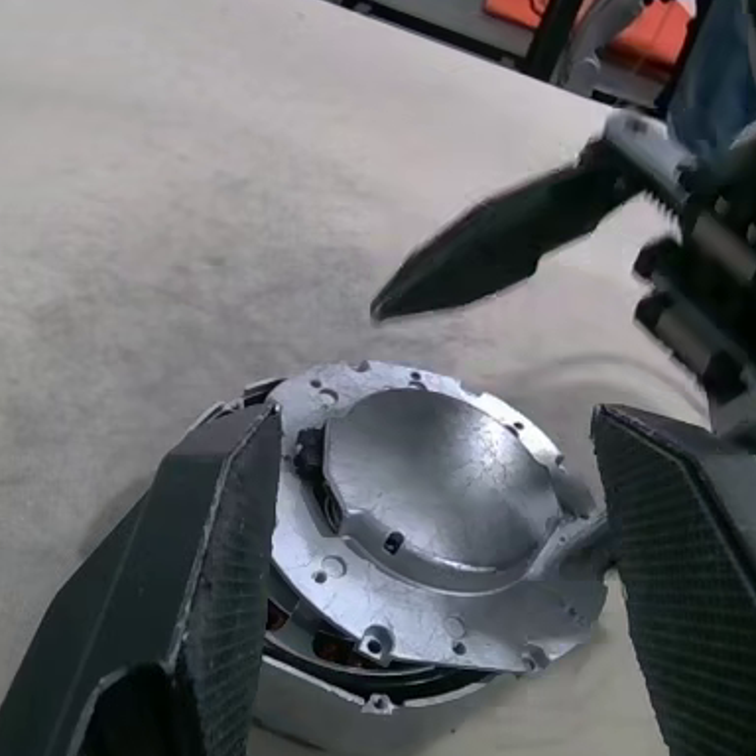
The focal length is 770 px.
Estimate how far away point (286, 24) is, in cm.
47.2
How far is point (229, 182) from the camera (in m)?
0.32
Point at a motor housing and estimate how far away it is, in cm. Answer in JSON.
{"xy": [329, 674], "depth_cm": 14.0}
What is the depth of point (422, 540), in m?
0.15
